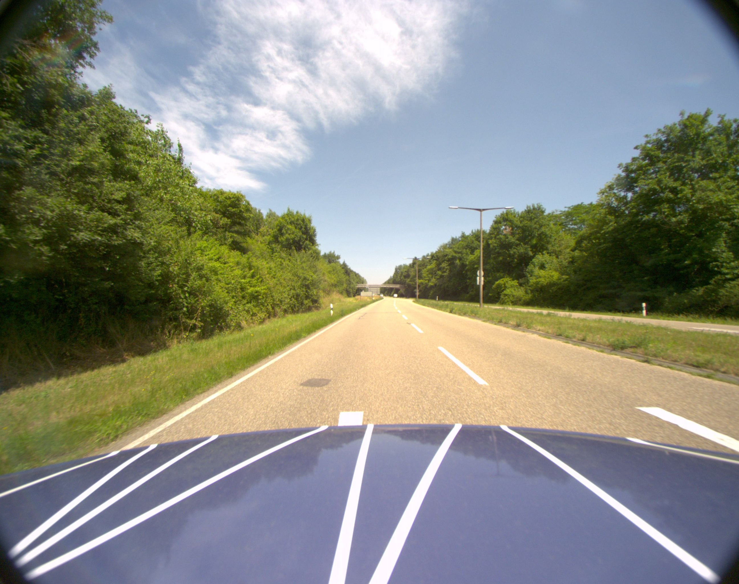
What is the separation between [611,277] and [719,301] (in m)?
7.70

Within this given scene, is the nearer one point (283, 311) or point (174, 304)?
point (174, 304)

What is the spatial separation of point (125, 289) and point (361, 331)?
7.92 m

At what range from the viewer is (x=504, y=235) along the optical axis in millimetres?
46339

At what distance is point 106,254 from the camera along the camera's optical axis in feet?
22.2

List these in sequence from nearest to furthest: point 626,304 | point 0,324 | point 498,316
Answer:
point 0,324
point 498,316
point 626,304

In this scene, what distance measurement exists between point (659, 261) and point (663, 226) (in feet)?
8.15

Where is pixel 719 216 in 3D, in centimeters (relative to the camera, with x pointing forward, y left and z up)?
(1650, -2213, 499)

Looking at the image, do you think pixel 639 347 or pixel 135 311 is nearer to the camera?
pixel 639 347

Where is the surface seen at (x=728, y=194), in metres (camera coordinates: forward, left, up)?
(16.35, -22.51, 6.29)

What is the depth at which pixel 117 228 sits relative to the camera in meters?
5.78

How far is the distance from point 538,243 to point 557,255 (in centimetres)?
316

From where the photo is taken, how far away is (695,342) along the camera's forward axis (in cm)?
688

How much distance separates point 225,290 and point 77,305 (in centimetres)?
701

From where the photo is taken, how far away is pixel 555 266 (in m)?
34.7

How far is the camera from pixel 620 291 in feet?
71.6

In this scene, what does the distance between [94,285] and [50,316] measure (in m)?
2.28

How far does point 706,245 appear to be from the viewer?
17627 mm

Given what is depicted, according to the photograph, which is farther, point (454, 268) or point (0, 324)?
point (454, 268)

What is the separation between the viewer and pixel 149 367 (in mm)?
6170

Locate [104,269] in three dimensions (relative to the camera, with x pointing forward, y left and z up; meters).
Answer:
(6.23, 6.41, 0.61)

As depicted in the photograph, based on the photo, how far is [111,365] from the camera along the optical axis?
272 inches

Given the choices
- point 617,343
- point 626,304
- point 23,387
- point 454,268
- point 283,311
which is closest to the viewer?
point 23,387
